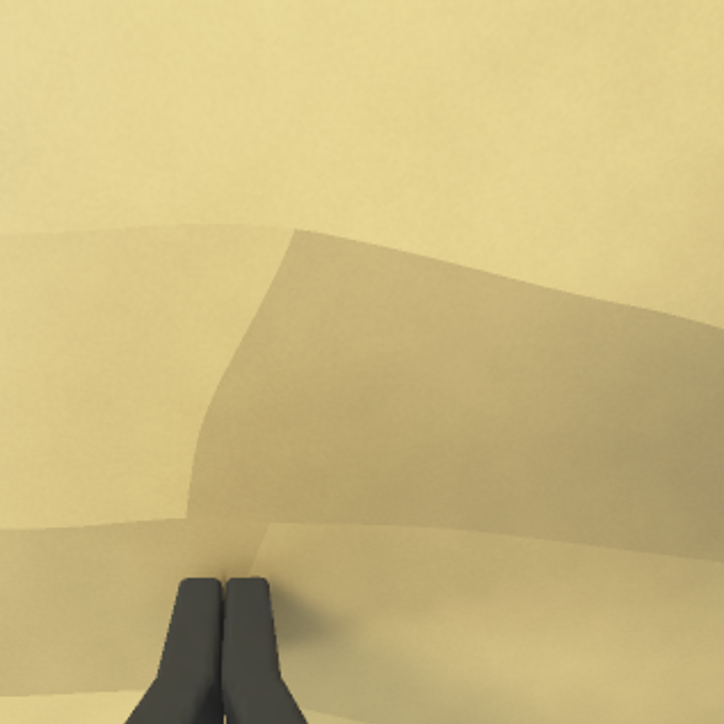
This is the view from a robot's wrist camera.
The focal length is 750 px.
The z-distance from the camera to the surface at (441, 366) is 11.9 cm.
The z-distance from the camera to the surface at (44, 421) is 11.3 cm.
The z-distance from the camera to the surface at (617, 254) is 11.4 cm.
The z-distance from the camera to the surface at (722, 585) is 15.7 cm.
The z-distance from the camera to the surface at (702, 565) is 15.3 cm.
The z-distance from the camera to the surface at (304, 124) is 9.7 cm.
